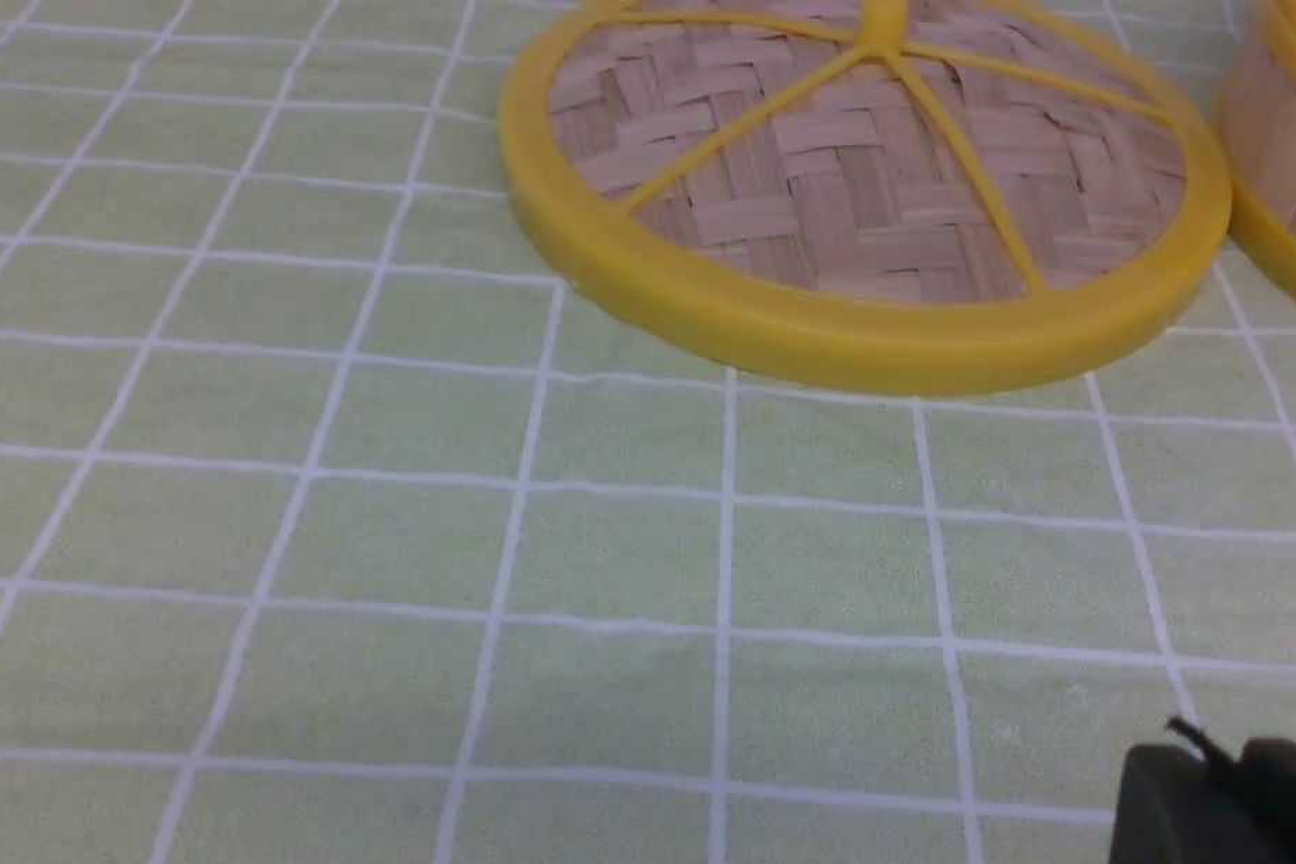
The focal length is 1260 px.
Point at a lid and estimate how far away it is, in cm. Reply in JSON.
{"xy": [867, 211], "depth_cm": 33.9}
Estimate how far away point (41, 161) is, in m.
0.36
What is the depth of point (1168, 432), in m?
0.32
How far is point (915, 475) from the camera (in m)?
0.30
